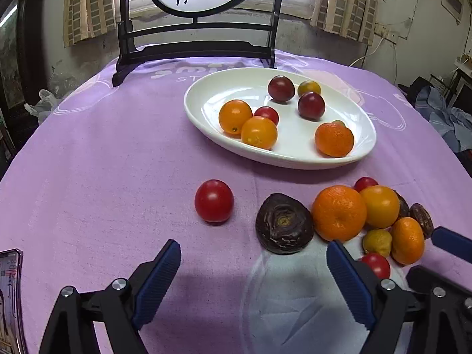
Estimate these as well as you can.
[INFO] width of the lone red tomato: 3.0 cm
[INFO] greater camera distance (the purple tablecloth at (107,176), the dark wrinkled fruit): The purple tablecloth
